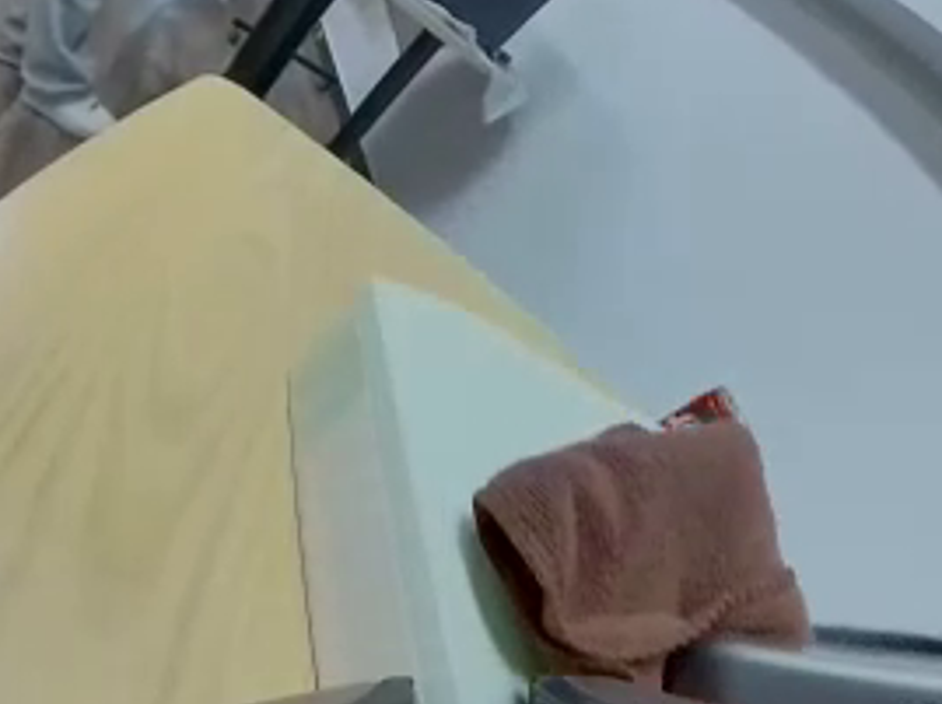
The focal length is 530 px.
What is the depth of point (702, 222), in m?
1.08
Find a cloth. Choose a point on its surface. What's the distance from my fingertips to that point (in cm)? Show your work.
Where the fingertips would meet: pixel (507, 662), depth ≈ 11.0 cm
Cloth: pixel (632, 544), depth ≈ 11.2 cm
Forward = object depth - fingertip depth = 11.2 - 11.0 = 0.2 cm
Right of the fingertips ≈ 2.8 cm
Down from the fingertips ≈ -2.6 cm
Total distance = sqrt(forward^2 + right^2 + down^2) = sqrt(0.2^2 + 2.8^2 + (-2.6)^2) = 3.8 cm
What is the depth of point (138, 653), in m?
0.11
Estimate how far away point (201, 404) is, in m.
0.17
